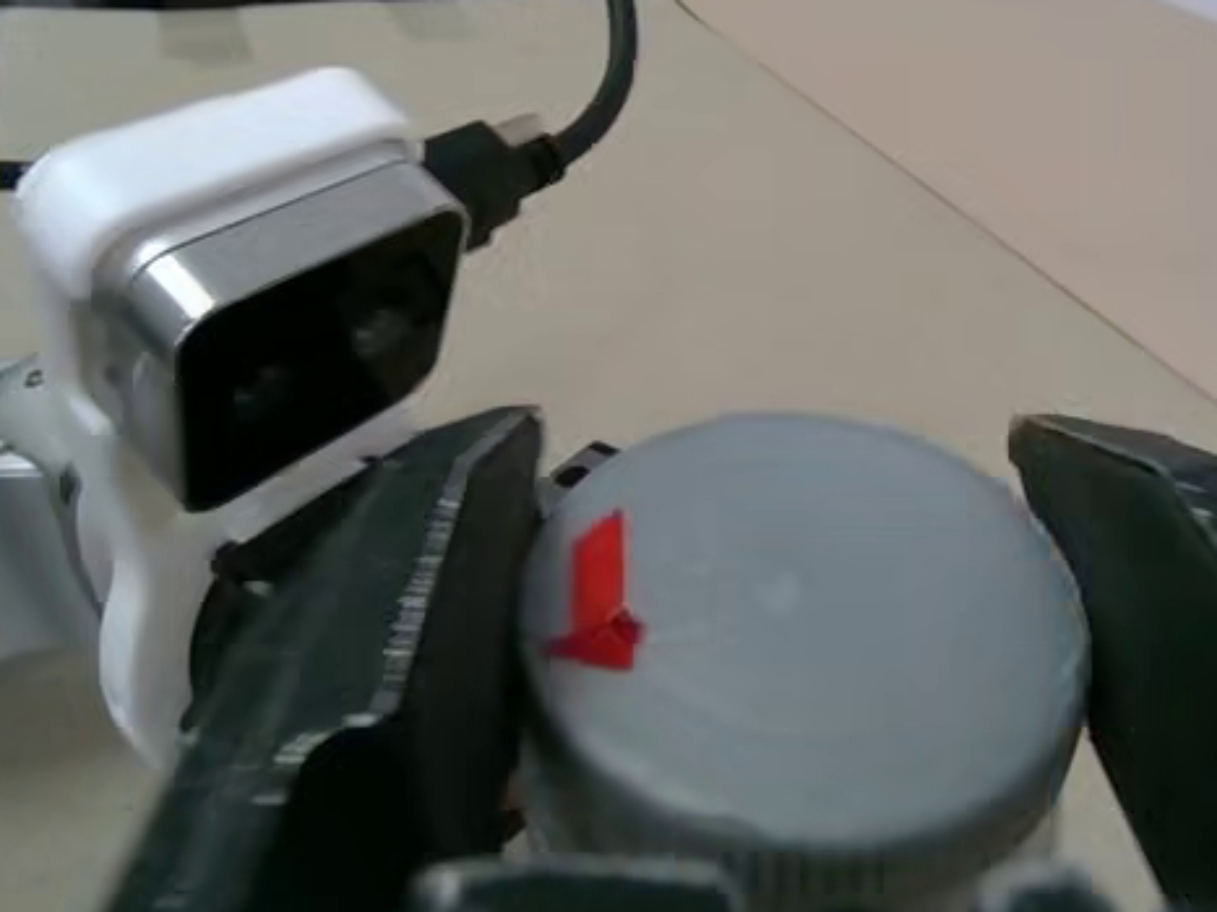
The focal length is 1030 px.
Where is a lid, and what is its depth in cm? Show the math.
Location: (793, 637)
Opposite edges: (519, 645), (1086, 686)
Span in the image = √((1086 - 519)² + (686 - 645)²) = 568 px
True span ≈ 4.3 cm
Depth = focal length · true span / span in the image = 1030 · 4.3 / 568 = 7.8 cm
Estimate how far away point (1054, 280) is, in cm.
43.0
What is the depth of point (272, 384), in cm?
12.4
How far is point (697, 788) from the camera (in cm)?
7.0
